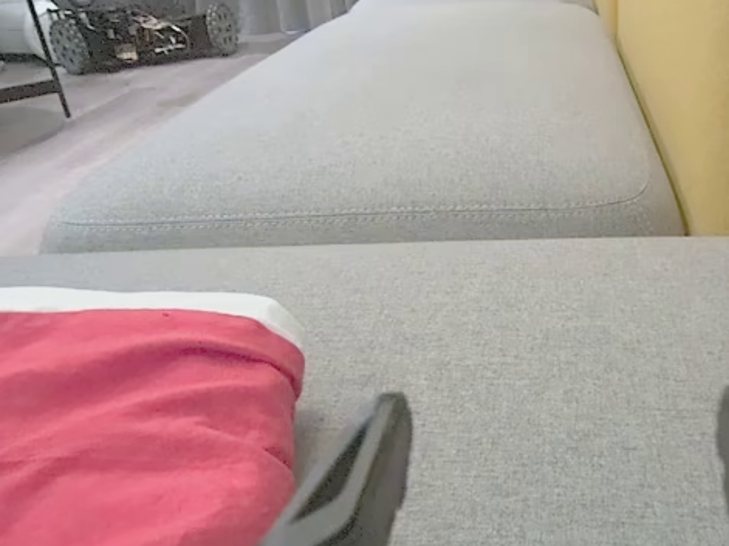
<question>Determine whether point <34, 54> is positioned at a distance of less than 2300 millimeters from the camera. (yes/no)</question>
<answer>no</answer>
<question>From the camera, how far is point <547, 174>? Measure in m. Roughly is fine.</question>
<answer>~0.64 meters</answer>
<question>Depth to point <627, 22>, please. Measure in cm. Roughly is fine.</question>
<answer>~116 centimeters</answer>
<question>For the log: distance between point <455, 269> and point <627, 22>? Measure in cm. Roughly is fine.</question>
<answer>~91 centimeters</answer>
